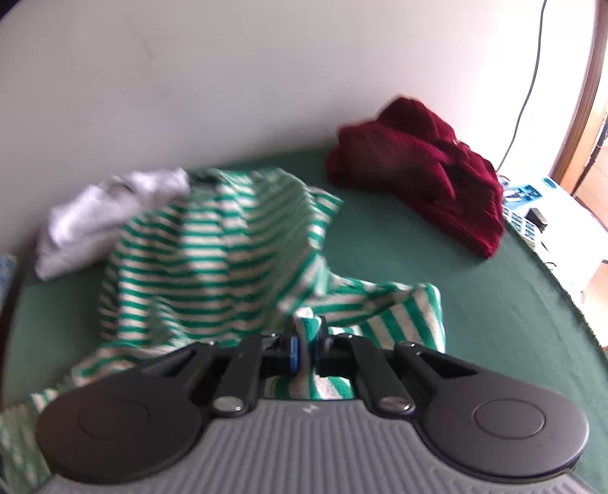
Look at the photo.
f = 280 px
Where along the depth axis is the spot at (x=465, y=172), counting from the camera? I need it in inches. Round it.
~15 inches
Compute the depth of the spot at (x=446, y=107) in camera coordinates. I need it in inches. Round it.
~20 inches
Check whether the distance from the camera to the spot at (x=333, y=320) exceeds 4 inches. Answer yes or no.
yes
Give me the depth of the spot at (x=211, y=233). I need it in inches. Round it.
~10 inches
